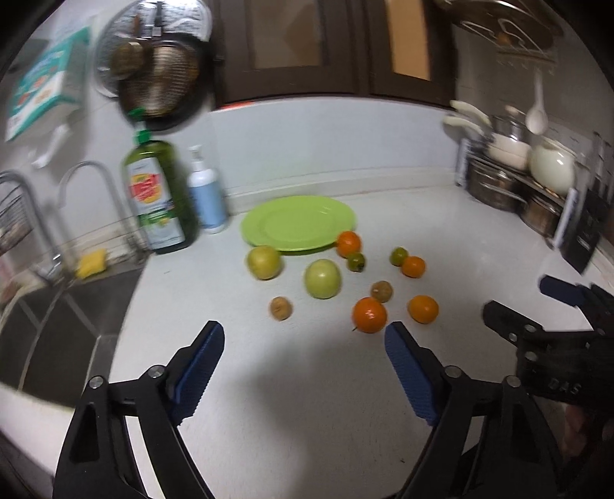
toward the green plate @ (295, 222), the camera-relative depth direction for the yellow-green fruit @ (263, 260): farther
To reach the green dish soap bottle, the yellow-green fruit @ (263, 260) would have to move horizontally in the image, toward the left.
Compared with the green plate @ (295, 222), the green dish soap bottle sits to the left in the photo.
